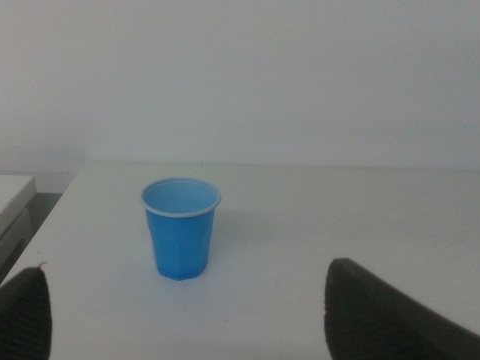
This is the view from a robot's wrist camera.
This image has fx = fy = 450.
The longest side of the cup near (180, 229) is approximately 9 centimeters.
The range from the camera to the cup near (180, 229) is 37 centimeters.
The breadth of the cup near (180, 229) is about 6 centimeters.
